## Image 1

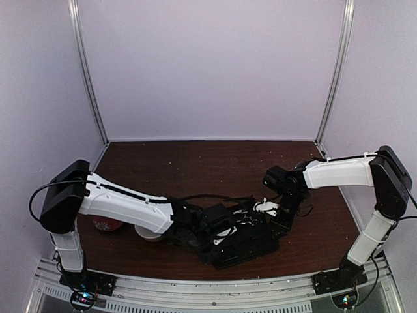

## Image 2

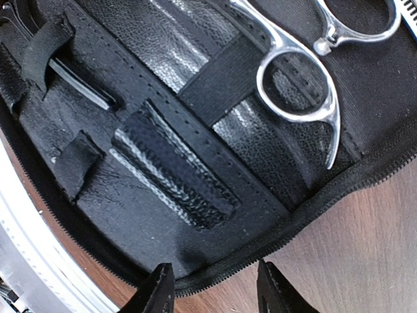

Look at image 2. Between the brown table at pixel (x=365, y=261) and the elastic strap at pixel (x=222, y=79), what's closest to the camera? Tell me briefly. It's the elastic strap.
